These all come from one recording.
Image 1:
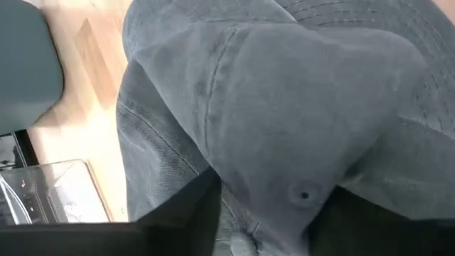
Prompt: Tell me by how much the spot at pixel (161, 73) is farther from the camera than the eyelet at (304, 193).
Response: roughly 2.6 cm

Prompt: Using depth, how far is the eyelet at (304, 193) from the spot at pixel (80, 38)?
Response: roughly 34.8 cm

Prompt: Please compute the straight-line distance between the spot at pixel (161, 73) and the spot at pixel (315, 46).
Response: roughly 6.8 cm

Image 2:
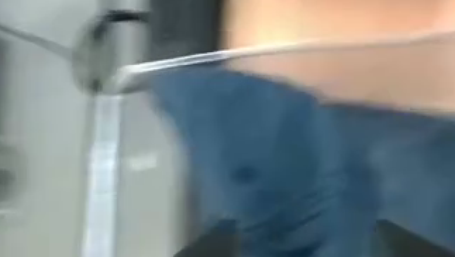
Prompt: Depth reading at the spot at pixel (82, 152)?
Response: roughly 185.9 cm

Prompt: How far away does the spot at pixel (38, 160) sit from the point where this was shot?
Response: roughly 203.4 cm

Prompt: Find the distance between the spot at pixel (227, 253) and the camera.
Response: roughly 8.6 cm

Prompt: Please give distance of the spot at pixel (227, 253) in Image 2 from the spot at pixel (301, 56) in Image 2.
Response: roughly 24.5 cm

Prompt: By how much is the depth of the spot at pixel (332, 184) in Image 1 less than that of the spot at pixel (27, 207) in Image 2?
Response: 198.8 cm

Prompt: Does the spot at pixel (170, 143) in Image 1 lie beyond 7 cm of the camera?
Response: yes

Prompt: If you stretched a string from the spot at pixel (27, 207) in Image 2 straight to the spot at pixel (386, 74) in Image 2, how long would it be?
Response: roughly 207.9 cm

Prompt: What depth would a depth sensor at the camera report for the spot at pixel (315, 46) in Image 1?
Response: roughly 8.6 cm

